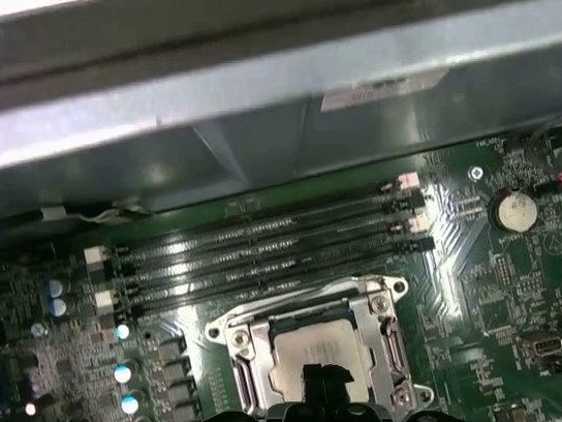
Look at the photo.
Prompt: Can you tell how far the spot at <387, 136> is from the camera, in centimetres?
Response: Looks like 15.7 cm.

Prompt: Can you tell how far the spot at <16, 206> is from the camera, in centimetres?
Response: Looks like 14.2 cm.

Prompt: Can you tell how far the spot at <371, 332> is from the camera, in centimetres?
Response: Looks like 19.3 cm.

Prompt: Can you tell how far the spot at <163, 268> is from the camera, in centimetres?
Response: Looks like 20.1 cm.

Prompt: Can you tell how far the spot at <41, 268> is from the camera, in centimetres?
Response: Looks like 20.3 cm.

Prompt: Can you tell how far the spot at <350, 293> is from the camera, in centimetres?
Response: Looks like 19.9 cm.

